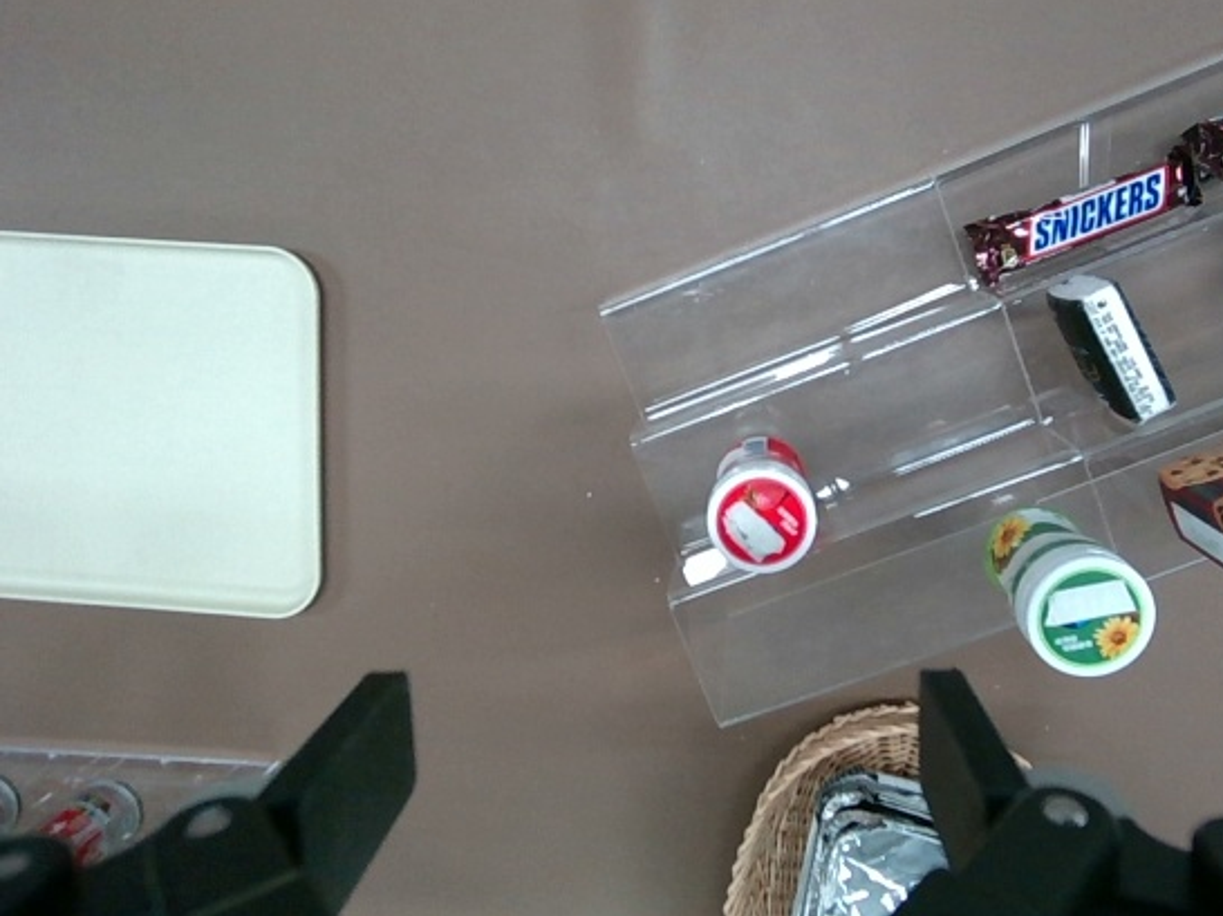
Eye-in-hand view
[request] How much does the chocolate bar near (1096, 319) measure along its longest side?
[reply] Best guess, 7.8 cm.
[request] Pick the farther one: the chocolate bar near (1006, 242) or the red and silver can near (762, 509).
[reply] The chocolate bar is further away.
